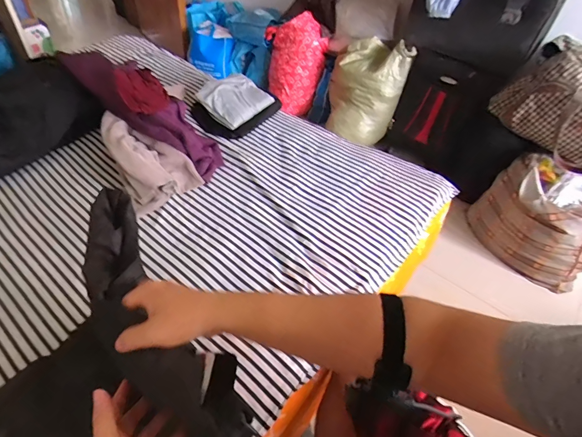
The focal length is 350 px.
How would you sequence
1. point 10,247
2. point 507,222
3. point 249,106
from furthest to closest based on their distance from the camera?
1. point 507,222
2. point 249,106
3. point 10,247

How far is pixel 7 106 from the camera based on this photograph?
0.892m

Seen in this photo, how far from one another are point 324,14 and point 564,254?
4.690 ft

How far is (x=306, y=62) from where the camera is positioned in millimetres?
1800

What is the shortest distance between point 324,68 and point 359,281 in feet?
4.537

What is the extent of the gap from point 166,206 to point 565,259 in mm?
1386

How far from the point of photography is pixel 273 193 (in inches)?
37.44

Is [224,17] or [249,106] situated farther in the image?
[224,17]

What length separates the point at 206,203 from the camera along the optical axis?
2.987 feet

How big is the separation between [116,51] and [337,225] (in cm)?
122.1

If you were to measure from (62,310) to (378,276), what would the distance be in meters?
0.681

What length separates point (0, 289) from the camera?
699 millimetres

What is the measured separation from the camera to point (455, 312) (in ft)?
1.224

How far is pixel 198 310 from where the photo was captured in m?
0.360

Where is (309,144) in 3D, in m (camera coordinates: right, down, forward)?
(0.056, -0.231, 1.116)

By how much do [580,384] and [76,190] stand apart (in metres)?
1.021

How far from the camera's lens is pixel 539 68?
4.398 feet

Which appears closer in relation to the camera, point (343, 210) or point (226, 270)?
point (226, 270)

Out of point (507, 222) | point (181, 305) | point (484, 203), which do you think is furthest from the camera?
point (484, 203)

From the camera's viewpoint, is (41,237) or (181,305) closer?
(181,305)

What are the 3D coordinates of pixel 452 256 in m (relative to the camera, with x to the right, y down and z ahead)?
(0.708, 0.169, 1.621)

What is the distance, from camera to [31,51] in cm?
167.0

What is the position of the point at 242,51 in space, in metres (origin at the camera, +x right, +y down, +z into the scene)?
(-0.294, -0.980, 2.051)
